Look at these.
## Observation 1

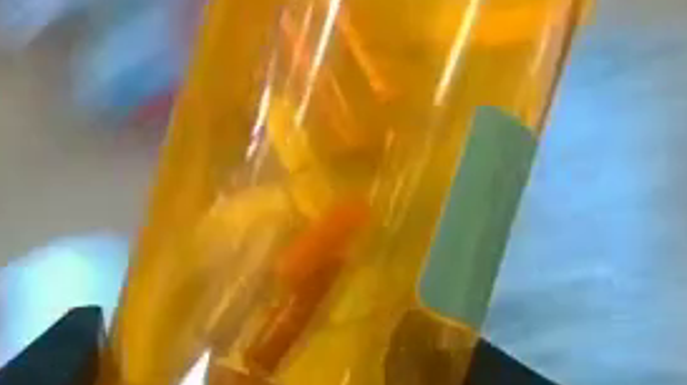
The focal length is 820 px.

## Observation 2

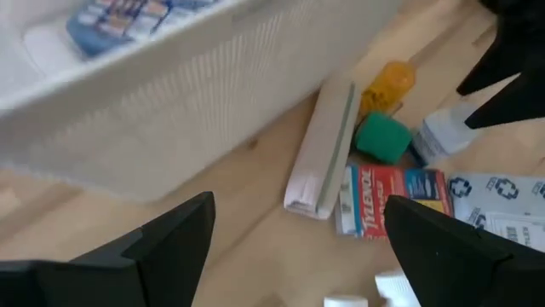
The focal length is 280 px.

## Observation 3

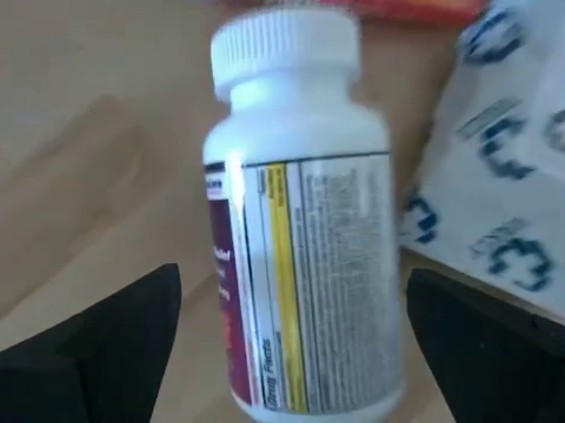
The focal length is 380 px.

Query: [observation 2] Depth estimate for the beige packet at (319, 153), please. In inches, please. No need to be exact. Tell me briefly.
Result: Roughly 11 inches.
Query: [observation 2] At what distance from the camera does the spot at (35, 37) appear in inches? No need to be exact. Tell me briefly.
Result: Depth: 12 inches.
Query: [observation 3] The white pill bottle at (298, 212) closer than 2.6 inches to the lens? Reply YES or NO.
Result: NO
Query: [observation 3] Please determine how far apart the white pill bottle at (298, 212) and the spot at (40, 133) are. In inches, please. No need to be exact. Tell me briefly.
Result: Looks like 5 inches.
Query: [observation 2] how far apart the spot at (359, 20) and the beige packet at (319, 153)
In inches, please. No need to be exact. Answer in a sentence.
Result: It comes to 5 inches.
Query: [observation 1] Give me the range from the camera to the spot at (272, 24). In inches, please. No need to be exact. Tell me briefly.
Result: Roughly 3 inches from the viewpoint.
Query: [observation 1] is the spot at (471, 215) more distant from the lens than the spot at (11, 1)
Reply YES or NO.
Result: NO
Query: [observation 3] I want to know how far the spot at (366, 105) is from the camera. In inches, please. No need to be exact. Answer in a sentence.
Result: That's 7 inches.
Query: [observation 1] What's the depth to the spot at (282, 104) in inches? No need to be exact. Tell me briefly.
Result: 3 inches.
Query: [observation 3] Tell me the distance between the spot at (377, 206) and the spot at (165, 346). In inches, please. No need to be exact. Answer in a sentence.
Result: My estimate is 3 inches.
